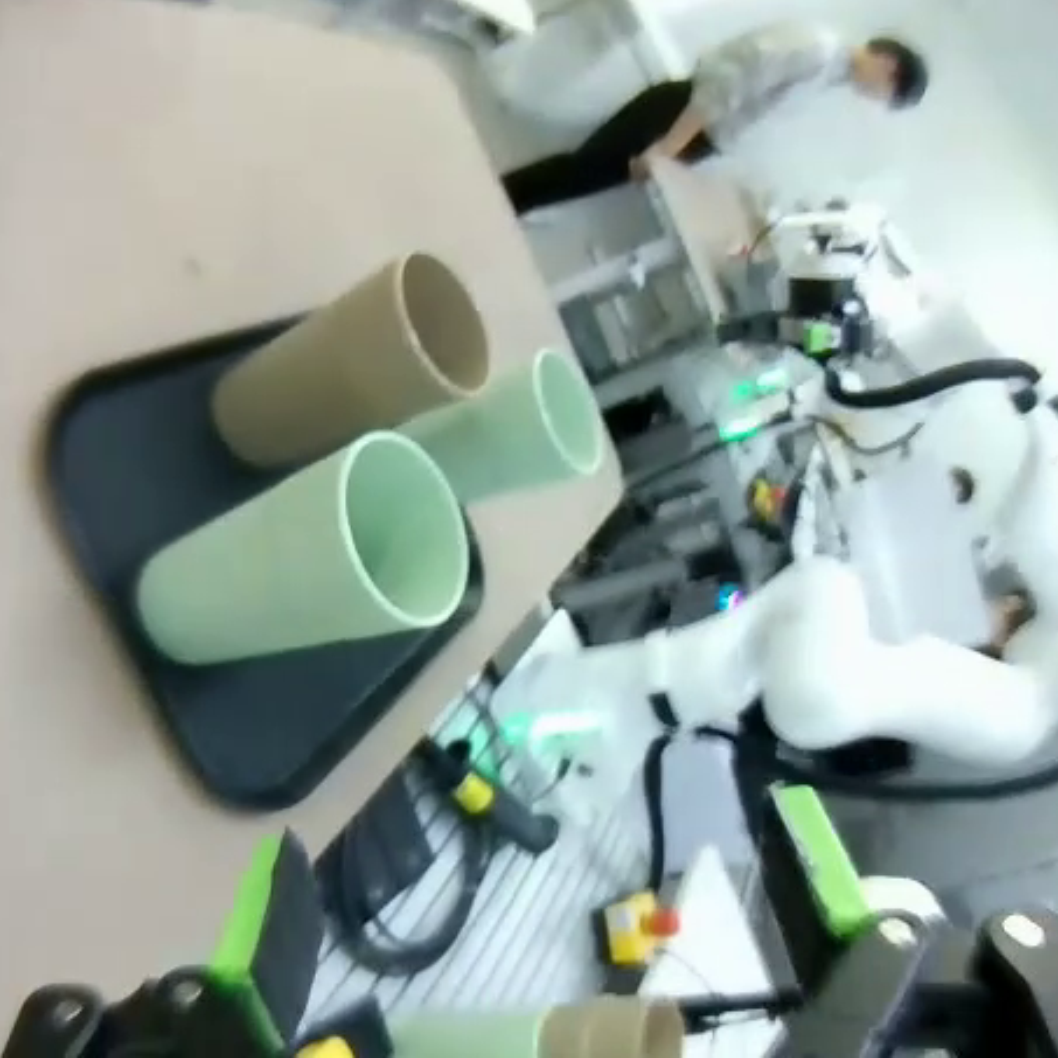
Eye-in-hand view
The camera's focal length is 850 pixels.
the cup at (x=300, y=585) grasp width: 3 in
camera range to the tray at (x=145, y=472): 18 in
